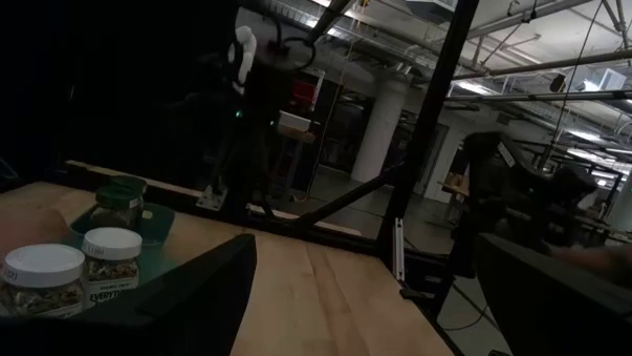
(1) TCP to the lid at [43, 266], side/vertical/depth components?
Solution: 8.6 inches to the left / 3.0 inches down / 4.3 inches forward
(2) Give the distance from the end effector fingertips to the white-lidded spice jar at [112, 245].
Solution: 11.1 inches
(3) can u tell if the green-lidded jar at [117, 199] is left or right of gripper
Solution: left
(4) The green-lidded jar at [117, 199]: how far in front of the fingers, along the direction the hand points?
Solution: 11.5 inches
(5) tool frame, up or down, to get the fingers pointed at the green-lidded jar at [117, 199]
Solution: down
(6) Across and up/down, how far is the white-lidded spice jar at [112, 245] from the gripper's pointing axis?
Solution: 8.2 inches to the left / 3.5 inches down
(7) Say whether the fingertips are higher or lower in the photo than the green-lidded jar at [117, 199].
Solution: lower
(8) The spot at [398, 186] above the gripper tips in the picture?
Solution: yes
